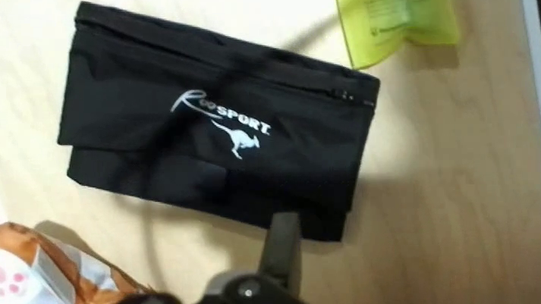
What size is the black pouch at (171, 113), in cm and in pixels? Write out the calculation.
True size ≈ 16.0 cm
Endpoints: (66, 88), (360, 158)
Size in pixels = √((360 - 66)² + (158 - 88)²) = 302 px
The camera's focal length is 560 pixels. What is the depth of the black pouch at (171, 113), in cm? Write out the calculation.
Distance from the camera = focal length × true size / size in pixels = 560 × 16.0 / 302 = 29.7 cm
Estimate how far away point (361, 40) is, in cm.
29.9
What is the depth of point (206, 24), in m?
0.311
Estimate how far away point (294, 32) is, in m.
0.311
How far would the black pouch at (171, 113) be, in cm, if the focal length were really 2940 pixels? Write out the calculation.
Distance from the camera = focal length × true size / size in pixels = 2940 × 16.0 / 302 = 155.8 cm
